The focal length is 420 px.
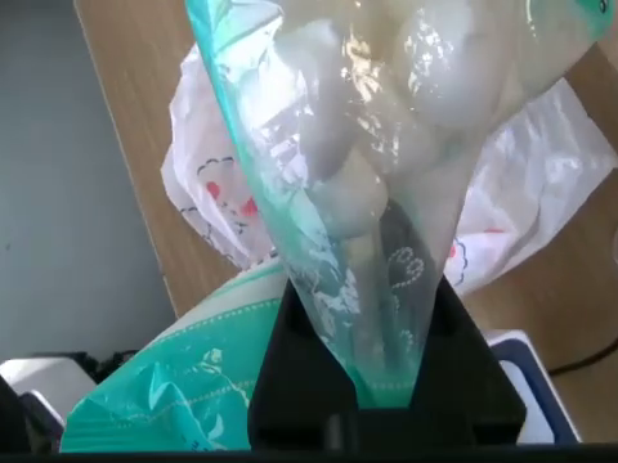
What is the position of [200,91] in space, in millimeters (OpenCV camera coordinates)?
(-79, -102, 307)

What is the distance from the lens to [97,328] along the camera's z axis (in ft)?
3.58

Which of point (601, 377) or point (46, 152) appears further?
point (46, 152)

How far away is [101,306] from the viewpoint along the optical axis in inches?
43.45

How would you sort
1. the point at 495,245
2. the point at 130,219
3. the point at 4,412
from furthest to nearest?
the point at 130,219, the point at 4,412, the point at 495,245

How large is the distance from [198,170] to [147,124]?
0.437ft

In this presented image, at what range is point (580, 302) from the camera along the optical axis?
35.1 centimetres

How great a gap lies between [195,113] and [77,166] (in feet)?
3.52

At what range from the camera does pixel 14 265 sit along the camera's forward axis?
3.750 ft

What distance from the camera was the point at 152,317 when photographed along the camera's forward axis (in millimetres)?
1087

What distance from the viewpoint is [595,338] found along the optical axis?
0.34 m

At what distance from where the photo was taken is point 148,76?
42.4 centimetres

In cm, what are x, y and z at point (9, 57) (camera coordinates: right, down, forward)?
(-92.0, -53.7, 130.6)

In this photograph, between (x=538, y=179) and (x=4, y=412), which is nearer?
(x=538, y=179)

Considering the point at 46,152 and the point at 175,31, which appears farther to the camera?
the point at 46,152

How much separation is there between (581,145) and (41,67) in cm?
149.7

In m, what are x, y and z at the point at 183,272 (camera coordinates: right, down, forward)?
(-0.109, 0.035, 0.370)

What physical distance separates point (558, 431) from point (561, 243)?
0.563ft

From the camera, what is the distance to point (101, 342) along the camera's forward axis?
1.08 m

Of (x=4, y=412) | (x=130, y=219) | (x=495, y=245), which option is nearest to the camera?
(x=495, y=245)

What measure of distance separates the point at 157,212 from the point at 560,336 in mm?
363

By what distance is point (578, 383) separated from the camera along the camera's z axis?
0.33 meters

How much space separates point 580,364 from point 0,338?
1.28 meters
